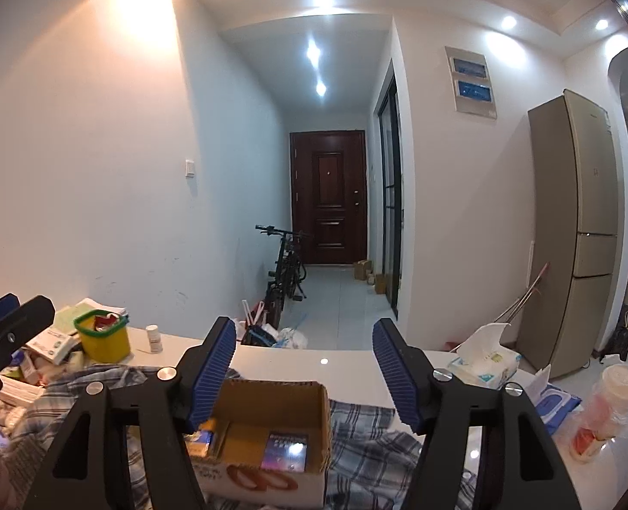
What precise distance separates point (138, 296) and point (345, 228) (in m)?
3.535

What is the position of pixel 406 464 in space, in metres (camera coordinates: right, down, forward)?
(0.115, 0.252, 0.232)

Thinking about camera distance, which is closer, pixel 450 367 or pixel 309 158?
pixel 450 367

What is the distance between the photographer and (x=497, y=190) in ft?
4.467

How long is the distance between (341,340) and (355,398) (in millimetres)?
1685

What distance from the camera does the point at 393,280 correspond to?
267.3 centimetres

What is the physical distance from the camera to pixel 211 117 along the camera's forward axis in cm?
148.4

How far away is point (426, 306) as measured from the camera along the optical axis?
5.126 ft

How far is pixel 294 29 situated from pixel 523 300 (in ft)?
8.219

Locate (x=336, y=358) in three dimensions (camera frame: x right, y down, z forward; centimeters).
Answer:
(4.9, 21.9, 53.2)

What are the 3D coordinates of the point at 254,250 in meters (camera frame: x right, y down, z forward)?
(-0.561, -0.040, 2.454)

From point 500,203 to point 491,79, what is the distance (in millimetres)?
870

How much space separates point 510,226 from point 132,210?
2.097 metres

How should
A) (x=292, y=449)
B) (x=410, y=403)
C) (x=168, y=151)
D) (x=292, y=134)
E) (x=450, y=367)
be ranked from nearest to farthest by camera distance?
(x=410, y=403)
(x=292, y=449)
(x=450, y=367)
(x=168, y=151)
(x=292, y=134)

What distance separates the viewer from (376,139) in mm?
3109

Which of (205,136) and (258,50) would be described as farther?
(258,50)

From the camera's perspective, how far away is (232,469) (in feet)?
0.584

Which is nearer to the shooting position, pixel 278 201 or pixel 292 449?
pixel 292 449

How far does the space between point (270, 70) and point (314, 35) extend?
82.5 centimetres

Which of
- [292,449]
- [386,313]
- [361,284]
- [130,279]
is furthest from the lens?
[361,284]

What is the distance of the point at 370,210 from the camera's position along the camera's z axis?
12.648ft

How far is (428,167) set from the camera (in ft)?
4.591

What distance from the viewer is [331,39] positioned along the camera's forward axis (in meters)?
1.617
